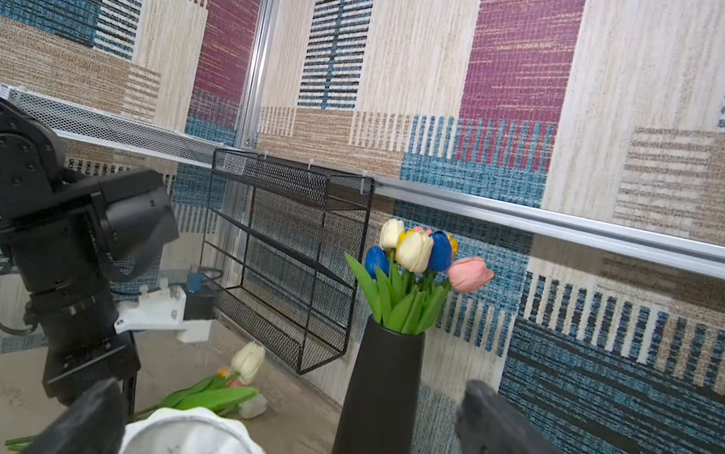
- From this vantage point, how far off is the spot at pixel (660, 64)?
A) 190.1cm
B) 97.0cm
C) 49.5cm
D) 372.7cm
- C)
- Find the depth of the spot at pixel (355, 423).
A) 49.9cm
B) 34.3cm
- A)
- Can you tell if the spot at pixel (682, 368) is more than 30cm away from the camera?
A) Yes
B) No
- A)
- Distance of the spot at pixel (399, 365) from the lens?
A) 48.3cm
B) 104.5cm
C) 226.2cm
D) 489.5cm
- A)
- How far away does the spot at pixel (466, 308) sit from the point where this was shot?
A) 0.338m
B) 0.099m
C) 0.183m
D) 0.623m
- D)
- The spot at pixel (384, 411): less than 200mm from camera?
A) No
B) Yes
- A)
